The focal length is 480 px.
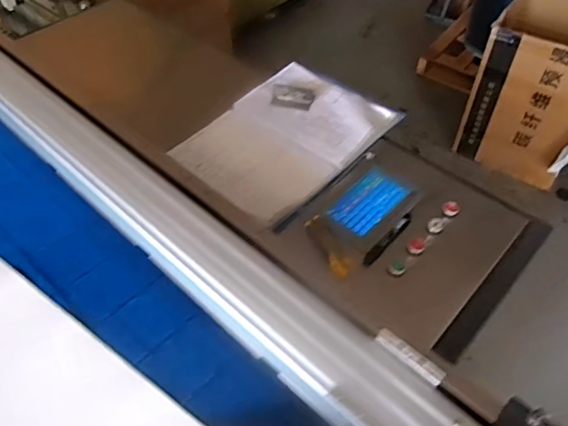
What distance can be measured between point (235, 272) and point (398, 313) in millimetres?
290

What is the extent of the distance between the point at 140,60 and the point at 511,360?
142.9 centimetres

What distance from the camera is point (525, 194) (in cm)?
191.7

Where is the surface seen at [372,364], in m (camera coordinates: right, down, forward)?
(0.105, 0.180, 0.571)

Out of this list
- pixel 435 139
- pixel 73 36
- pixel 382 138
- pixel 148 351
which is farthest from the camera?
pixel 435 139

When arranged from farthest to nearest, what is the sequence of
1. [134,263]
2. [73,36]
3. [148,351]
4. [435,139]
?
[435,139] → [73,36] → [134,263] → [148,351]

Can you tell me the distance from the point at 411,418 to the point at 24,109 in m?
0.855

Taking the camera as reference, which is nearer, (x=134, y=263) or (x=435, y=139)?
(x=134, y=263)

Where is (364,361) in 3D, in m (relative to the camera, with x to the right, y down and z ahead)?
(0.096, 0.178, 0.574)

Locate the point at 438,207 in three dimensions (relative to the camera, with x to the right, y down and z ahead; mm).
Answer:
(289, -10, 898)

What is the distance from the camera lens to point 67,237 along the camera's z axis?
86.0 cm

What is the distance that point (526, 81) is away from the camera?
5.543 ft

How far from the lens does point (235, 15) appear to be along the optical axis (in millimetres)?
2425

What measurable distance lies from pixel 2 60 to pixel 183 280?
26.23 inches

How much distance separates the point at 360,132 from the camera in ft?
3.273

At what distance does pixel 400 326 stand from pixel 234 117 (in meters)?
0.582

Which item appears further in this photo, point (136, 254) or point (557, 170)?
point (557, 170)

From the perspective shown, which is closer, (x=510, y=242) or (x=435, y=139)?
(x=510, y=242)

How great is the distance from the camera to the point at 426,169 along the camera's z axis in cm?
97.3

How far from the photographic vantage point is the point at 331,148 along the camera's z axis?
991mm

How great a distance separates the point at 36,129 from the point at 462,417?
84.0 cm

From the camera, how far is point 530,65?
1.644 m

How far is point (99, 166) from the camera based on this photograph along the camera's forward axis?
81.5cm
